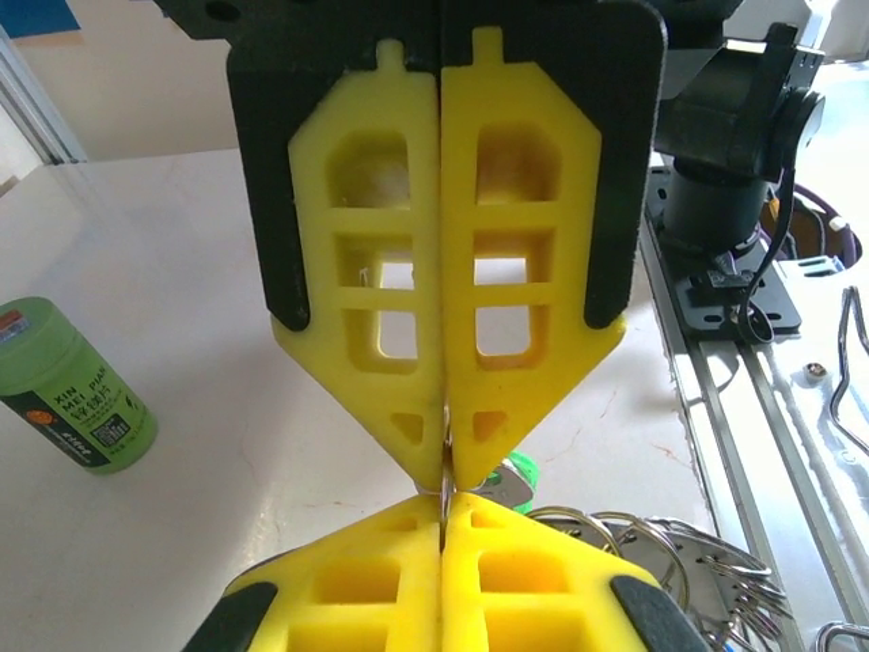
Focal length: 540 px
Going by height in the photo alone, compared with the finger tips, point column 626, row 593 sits lower.
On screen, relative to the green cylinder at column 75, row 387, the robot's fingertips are lower.
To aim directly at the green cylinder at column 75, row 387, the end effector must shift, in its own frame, down.
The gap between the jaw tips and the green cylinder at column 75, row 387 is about 27.6 cm.
